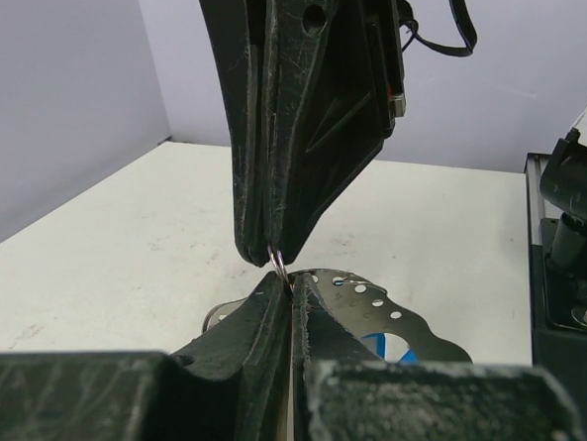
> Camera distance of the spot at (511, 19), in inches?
24.4
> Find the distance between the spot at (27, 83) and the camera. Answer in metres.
0.686
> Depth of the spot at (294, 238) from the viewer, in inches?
5.6
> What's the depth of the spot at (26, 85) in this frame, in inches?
26.9
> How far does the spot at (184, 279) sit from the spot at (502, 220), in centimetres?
42.0
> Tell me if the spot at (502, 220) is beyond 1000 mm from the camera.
No
